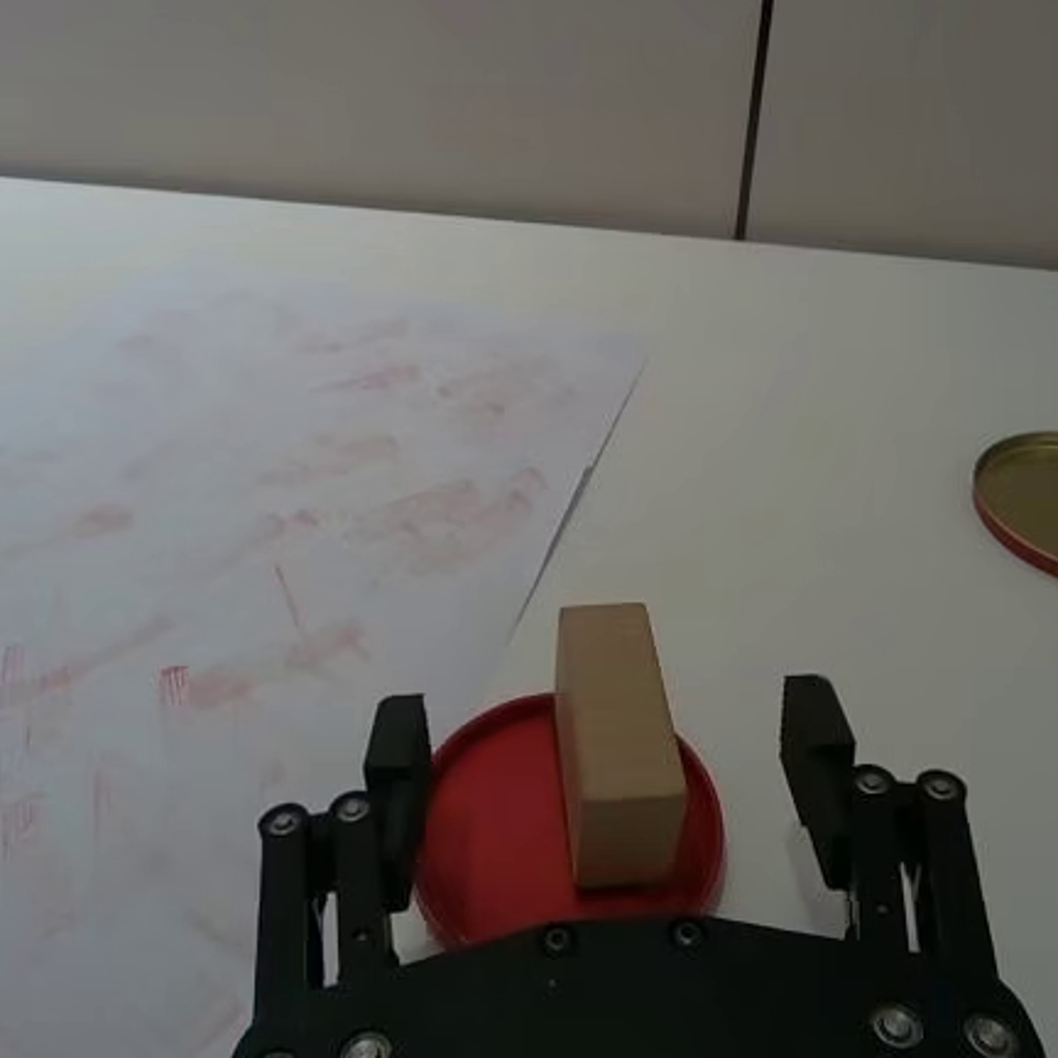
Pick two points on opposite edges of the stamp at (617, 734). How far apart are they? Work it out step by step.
True size: about 5.3 cm
Opposite edges: (602, 605), (636, 884)
Size in the image = sqrt((636 - 602)^2 + (884 - 605)^2) = 281 px
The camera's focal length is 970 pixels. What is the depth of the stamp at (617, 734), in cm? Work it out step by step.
Distance from the camera = focal length * true size / size in the image = 970 * 5.3 / 281 = 18.3 cm
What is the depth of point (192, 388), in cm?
32.5
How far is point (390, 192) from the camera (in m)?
0.437
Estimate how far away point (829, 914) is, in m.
0.189
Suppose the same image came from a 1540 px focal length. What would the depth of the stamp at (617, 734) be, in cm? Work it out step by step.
Distance from the camera = focal length * true size / size in the image = 1540 * 5.3 / 281 = 29.0 cm
